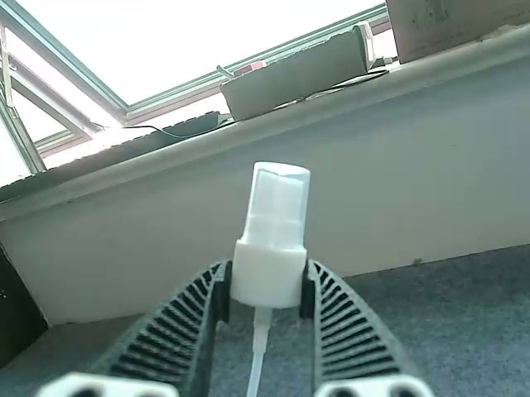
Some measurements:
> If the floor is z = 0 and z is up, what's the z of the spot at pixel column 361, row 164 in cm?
15.8
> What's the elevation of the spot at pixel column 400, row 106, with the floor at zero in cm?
21.5
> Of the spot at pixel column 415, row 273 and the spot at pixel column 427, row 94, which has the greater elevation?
spot at pixel column 427, row 94
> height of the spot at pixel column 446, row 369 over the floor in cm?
0.0
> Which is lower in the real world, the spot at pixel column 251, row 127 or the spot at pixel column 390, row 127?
spot at pixel column 390, row 127
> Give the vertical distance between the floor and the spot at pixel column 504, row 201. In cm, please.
6.2
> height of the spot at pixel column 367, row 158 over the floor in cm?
16.4
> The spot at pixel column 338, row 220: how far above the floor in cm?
8.7
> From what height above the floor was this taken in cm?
30.0
